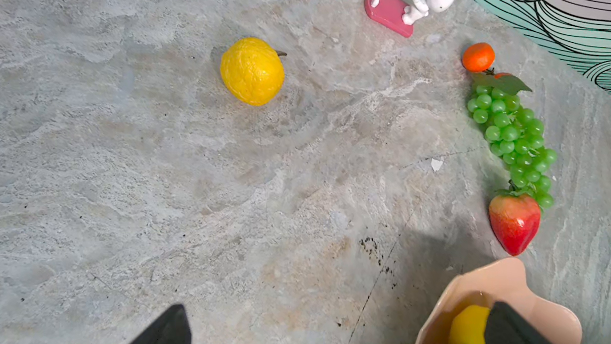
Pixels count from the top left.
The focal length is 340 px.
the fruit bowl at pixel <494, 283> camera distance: 346 mm.
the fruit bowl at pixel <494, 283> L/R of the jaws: Right.
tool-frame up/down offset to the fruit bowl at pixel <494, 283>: Down 204 mm.
